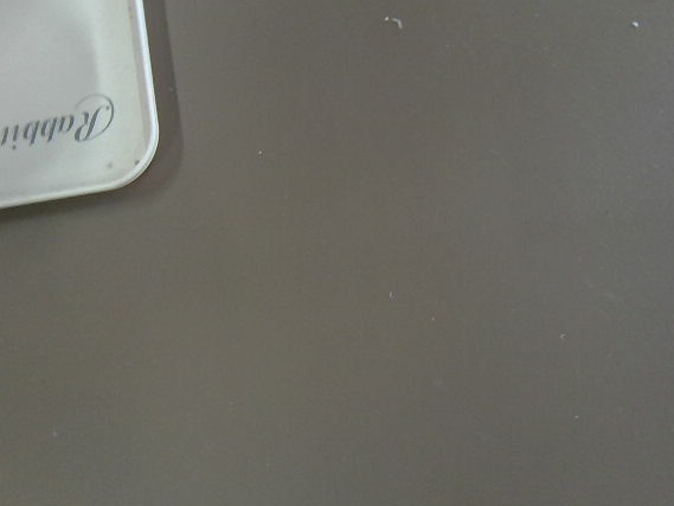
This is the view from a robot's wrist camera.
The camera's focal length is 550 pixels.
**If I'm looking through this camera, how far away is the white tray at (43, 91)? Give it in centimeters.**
33.4 cm

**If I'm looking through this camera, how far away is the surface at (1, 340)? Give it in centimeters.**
33.0 cm

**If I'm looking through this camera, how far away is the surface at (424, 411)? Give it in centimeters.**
29.9 cm

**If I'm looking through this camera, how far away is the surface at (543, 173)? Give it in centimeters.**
30.2 cm

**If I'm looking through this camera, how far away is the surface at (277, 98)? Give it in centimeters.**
32.3 cm

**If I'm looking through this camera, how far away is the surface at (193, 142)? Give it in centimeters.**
32.6 cm

